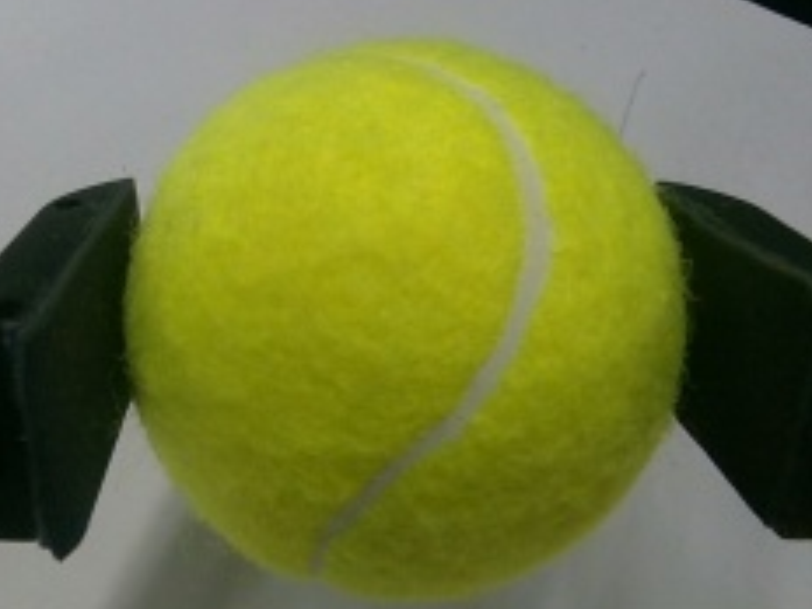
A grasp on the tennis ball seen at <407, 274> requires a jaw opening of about seven centimetres.
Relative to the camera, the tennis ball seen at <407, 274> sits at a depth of seven centimetres.
